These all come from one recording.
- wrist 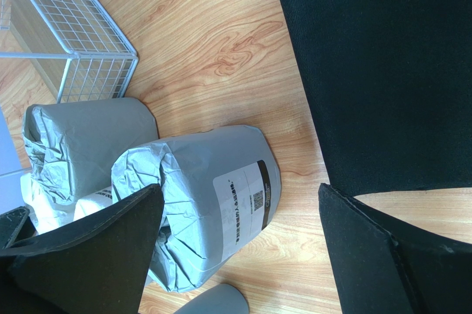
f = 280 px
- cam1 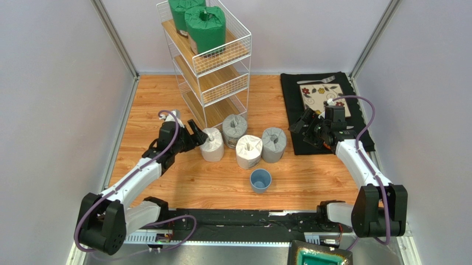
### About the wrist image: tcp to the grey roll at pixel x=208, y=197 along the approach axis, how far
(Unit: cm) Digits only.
1.7

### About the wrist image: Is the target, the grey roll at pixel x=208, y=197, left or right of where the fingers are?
left

